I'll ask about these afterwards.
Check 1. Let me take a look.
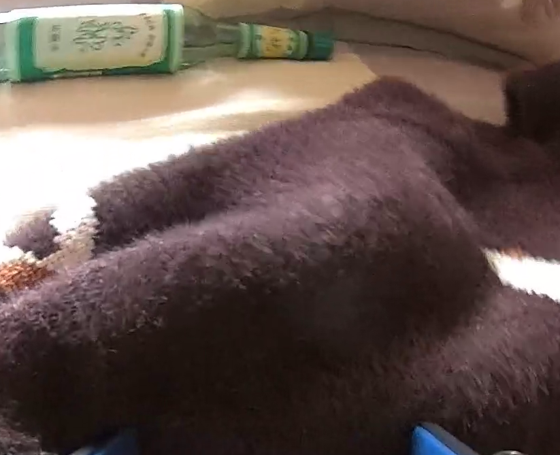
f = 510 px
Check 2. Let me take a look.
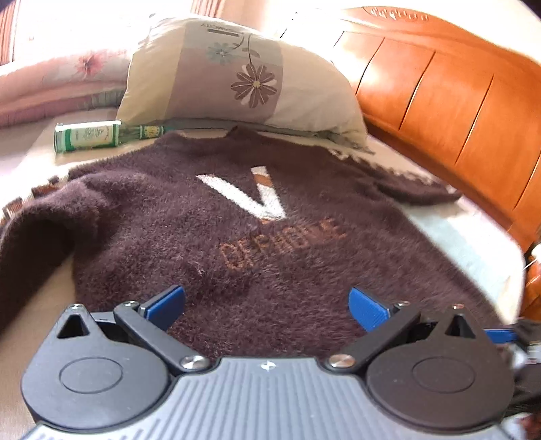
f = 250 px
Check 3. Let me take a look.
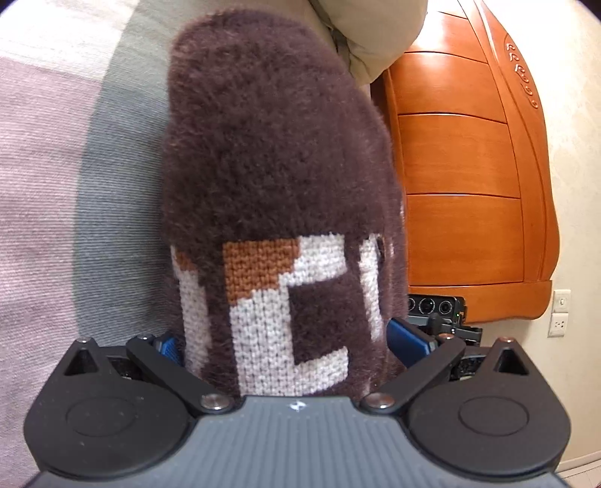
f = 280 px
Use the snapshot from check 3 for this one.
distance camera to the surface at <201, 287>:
0.11 m
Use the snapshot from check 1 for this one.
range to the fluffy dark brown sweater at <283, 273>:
0.13 m
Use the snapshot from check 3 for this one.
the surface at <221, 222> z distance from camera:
0.11 m
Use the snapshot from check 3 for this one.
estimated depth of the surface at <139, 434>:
0.04 m
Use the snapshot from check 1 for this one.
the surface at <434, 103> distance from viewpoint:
0.26 m
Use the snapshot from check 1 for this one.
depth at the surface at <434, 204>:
0.17 m
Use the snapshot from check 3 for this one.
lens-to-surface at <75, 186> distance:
0.12 m
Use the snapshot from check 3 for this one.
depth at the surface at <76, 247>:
0.12 m
